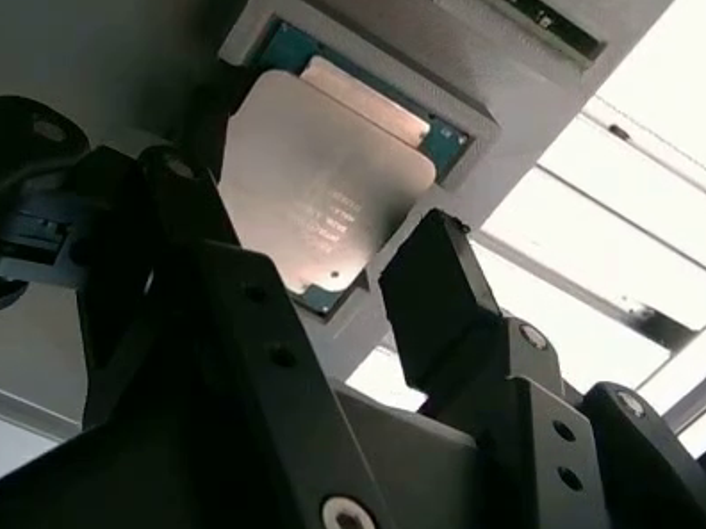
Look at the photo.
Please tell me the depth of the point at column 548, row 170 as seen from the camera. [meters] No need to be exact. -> Around 0.17 meters
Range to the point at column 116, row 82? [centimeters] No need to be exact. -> Around 15 centimeters
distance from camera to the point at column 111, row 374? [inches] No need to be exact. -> Around 4 inches
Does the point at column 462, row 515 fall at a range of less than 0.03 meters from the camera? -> No
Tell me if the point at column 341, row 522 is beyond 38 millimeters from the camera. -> Yes
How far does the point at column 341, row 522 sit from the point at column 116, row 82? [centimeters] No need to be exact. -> Around 11 centimeters
